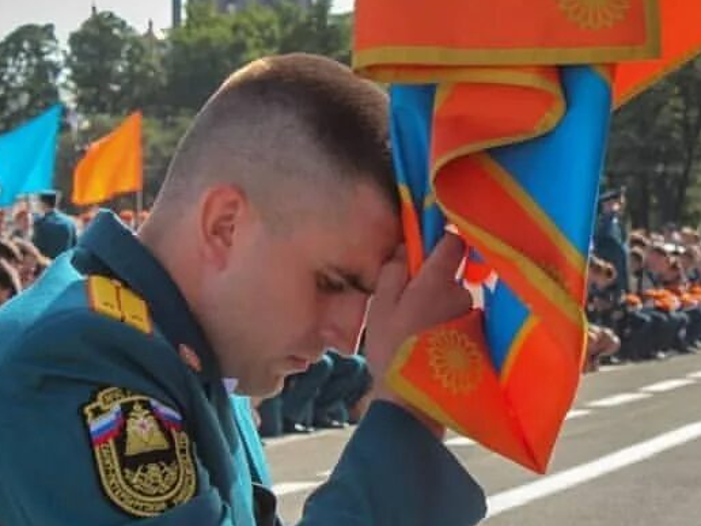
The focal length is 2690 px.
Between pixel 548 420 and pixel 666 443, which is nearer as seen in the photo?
pixel 548 420

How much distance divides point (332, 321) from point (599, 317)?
31542 millimetres

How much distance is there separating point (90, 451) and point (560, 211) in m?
0.62

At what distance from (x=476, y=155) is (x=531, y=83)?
10cm

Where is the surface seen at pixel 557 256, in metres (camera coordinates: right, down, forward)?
(0.23, -0.01, 3.02)

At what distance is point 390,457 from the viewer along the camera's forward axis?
2.87m

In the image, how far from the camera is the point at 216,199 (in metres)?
3.05

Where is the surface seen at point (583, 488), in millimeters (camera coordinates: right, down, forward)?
(1444, 1398, 16614)

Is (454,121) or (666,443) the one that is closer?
(454,121)

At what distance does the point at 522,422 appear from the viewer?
302 centimetres

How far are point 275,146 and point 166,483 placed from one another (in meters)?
0.42

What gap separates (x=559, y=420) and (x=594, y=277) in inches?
994

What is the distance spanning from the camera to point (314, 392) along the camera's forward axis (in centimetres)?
2201

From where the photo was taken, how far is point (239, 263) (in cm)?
307

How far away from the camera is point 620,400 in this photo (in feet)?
87.0

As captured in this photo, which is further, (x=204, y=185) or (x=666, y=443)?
(x=666, y=443)

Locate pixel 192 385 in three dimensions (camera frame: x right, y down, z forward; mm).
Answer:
(-177, 137, 3025)

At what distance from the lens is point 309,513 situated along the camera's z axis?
2862 millimetres

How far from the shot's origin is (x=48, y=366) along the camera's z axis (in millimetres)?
2868

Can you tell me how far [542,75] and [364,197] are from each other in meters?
0.24

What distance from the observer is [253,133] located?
3021 millimetres
